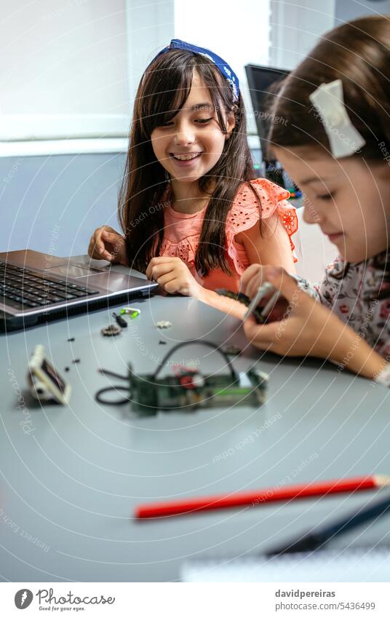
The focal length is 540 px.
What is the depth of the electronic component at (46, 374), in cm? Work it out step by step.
Edge pixels: (32, 352), (67, 403)
Physical size ≈ 4.1 cm
Size in pixels = √((67 − 32)² + (403 − 352)²) = 62 px
Distance = focal length × physical size / size in pixels = 540 × 4.1 / 62 = 35.7 cm
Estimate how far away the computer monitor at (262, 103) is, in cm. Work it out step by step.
Edge pixels: (279, 68), (263, 160)
Physical size ≈ 6.8 cm
Size in pixels = √((279 − 263)² + (160 − 68)²) = 93 px
Distance = focal length × physical size / size in pixels = 540 × 6.8 / 93 = 39.5 cm
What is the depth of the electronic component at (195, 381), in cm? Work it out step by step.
Edge pixels: (96, 392), (268, 377)
Physical size ≈ 11.4 cm
Size in pixels = √((268 − 96)² + (392 − 377)²) = 173 px
Distance = focal length × physical size / size in pixels = 540 × 11.4 / 173 = 35.6 cm
